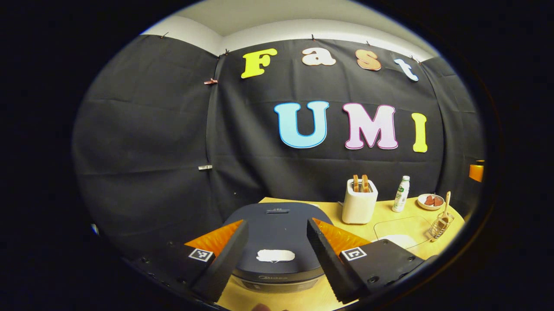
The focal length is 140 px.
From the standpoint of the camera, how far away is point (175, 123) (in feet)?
2.142

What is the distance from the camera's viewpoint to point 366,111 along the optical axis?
66.0cm

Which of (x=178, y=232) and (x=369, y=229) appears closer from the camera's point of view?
(x=369, y=229)

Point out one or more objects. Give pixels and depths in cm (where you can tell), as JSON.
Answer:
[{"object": "wooden spoon", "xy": [446, 202]}, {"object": "dark navy rice cooker", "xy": [277, 233], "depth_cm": 22.5}, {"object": "white button", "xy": [276, 255], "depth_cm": 16.5}]

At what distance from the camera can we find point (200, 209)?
0.796 metres

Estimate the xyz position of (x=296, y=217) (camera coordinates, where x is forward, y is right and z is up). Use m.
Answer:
(0.282, 0.044, -0.154)

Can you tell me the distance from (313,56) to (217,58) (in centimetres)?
88.3

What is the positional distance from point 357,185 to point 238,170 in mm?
759

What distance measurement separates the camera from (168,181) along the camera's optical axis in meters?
0.604

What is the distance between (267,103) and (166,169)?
779 millimetres

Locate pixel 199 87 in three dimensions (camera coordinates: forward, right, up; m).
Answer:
(0.796, -0.578, 0.590)

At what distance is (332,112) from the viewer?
73.1cm

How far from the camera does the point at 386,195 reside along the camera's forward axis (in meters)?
0.661

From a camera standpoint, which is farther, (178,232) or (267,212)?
(178,232)

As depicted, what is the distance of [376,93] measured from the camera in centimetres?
61.4

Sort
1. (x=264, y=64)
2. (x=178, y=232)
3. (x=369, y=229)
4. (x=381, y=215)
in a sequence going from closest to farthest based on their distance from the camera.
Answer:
(x=369, y=229) → (x=381, y=215) → (x=178, y=232) → (x=264, y=64)

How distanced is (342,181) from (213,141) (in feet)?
3.034

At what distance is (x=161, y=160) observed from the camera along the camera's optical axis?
57.0 centimetres
